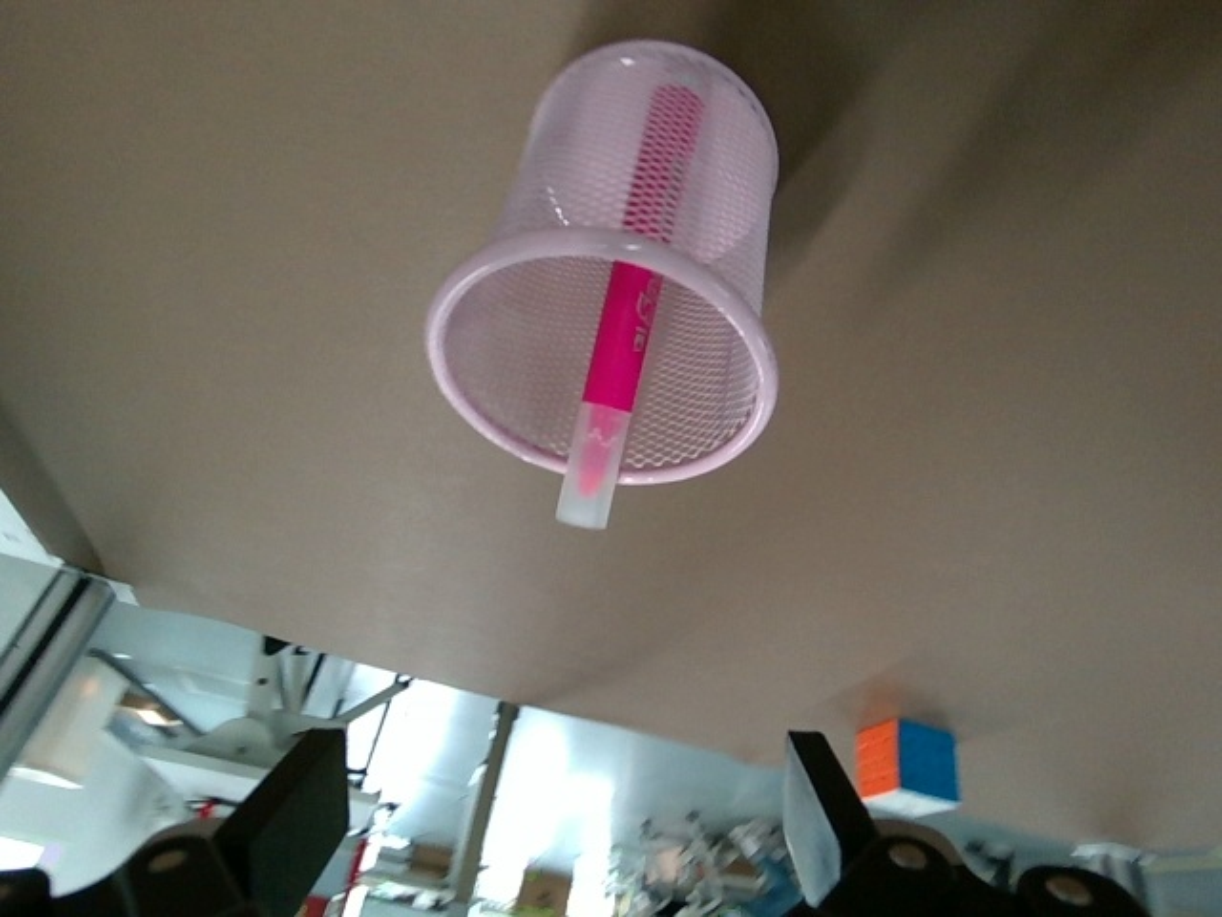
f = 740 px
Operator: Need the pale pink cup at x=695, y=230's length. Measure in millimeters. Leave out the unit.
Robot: 120
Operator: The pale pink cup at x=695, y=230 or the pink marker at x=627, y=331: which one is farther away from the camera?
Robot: pink marker
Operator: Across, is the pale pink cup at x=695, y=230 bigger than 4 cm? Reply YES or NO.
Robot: YES.
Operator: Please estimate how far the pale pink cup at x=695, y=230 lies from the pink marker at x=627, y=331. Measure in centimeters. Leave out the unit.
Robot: 4.8
